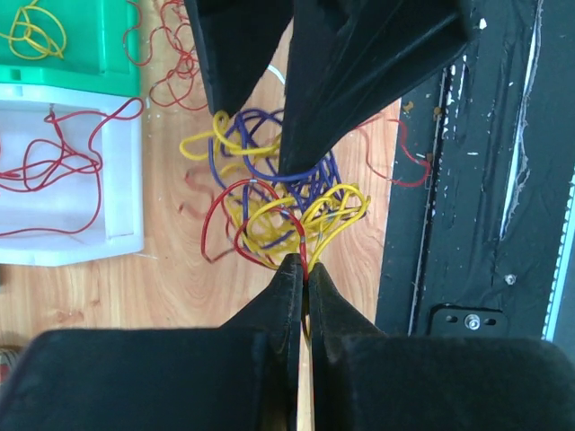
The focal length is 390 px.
distance from camera to the table seen at (190, 296):
0.357 m
lens-to-white bin seen at (125, 180) distance:
0.302 m
the surface at (493, 36) depth:
0.308 m
